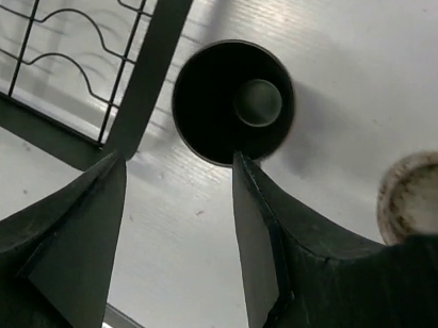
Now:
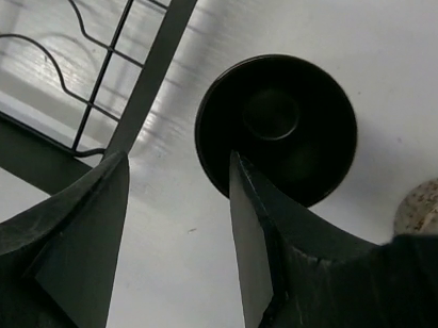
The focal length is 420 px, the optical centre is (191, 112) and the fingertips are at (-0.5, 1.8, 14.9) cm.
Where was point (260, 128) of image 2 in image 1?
[248, 116]
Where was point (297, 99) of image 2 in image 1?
[276, 89]
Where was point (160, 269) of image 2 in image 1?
[174, 250]
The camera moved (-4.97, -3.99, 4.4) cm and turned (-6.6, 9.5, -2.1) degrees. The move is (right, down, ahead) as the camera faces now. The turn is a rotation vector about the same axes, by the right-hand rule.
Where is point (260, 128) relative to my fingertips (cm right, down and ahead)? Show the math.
Match in image 1: (248, 116)
Lens distortion: small
With the camera's turn undone = (248, 116) rotated by (6.6, -9.5, 2.1) degrees = (179, 68)
Shift in x = 179 - 260 = -81 px
Pixels from centre = 179 - 191 = -12 px
Depth = (focal length * move right - pixels from centre * move ahead) / shift = (420 * (-4.97) - (-12) * 4.4) / (-81) = (-2087.4 - (-52.8)) / (-81) = -2034.6 / (-81) = 25.1 cm
Right of the camera = (x - centre x) * depth / focal length = (260 - 191) * 25.1 / 420 = 4.1 cm
Down from the camera = (y - centre y) * depth / focal length = (128 - 112) * 25.1 / 420 = 1.0 cm
Offset = (right, down, depth) - fingertips = (4.1, 1.0, 25.1) - (-0.5, 1.8, 14.9) = (4.6, -0.8, 10.2) cm
Is that point where the fingertips would close? no
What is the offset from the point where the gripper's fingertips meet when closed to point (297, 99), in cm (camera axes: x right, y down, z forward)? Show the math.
Match in image 1: (276, 89)
Lens distortion: small
With the camera's turn undone = (276, 89) rotated by (6.6, -9.5, 2.1) degrees = (207, 43)
Shift in x = 207 - 297 = -90 px
Pixels from centre = 207 - 191 = 16 px
Depth = (focal length * move right - pixels from centre * move ahead) / shift = (420 * (-4.97) - 16 * 4.4) / (-90) = (-2087.4 - 70.4) / (-90) = -2157.8 / (-90) = 24.0 cm
Right of the camera = (x - centre x) * depth / focal length = (297 - 191) * 24.0 / 420 = 6.1 cm
Down from the camera = (y - centre y) * depth / focal length = (99 - 112) * 24.0 / 420 = -0.7 cm
Offset = (right, down, depth) - fingertips = (6.1, -0.7, 24.0) - (-0.5, 1.8, 14.9) = (6.6, -2.5, 9.1) cm
Is that point where the fingertips would close? no
